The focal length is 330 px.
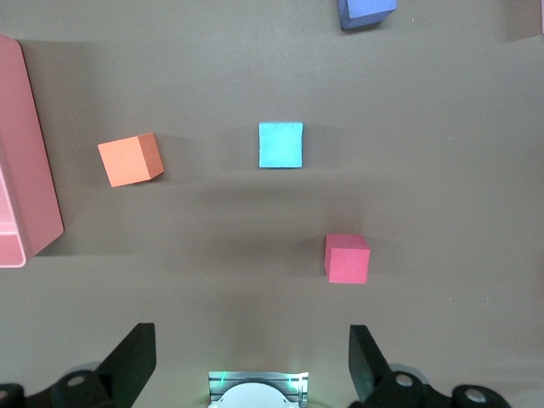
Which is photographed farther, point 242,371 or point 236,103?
point 242,371

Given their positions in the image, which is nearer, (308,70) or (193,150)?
(308,70)

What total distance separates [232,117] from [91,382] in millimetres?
440

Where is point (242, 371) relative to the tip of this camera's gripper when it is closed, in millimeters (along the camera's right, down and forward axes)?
(-52, 254, 469)

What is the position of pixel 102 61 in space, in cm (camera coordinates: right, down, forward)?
(-25.2, -21.4, 47.7)

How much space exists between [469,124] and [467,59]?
0.303 ft

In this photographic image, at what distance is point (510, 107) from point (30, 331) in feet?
2.978

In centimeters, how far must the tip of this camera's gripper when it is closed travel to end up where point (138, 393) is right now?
5.7

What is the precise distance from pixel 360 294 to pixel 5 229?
61.8 cm

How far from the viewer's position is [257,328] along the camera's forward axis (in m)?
0.605

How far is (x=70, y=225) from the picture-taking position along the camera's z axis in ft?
1.811

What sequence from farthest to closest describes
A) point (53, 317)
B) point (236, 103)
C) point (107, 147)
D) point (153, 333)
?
point (53, 317)
point (236, 103)
point (107, 147)
point (153, 333)

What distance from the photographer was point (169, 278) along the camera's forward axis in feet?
1.895

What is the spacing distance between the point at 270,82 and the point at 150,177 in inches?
8.73

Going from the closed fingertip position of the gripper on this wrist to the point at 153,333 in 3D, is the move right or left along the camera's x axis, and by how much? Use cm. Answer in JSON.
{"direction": "left", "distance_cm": 4.7}

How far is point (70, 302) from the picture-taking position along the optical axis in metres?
0.595

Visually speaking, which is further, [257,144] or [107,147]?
[257,144]

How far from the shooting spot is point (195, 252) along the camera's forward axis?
56.3cm

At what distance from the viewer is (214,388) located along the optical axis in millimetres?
647

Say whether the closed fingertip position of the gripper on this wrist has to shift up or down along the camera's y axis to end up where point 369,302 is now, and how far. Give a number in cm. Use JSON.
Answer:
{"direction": "down", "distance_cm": 10.6}

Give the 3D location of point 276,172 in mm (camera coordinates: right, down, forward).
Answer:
(3, -55, 521)

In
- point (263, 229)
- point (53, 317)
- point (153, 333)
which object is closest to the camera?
point (153, 333)

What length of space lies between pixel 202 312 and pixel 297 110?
1.274ft

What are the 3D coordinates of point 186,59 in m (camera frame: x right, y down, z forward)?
(-0.128, -0.215, 0.476)

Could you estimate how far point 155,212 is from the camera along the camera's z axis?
0.543 m

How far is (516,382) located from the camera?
63.3 centimetres

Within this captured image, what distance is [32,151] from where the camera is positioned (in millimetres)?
482
